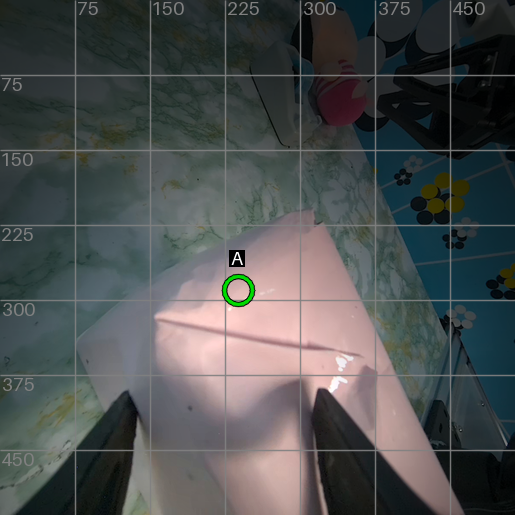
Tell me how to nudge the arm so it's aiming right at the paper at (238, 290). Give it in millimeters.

6 mm right, 36 mm up

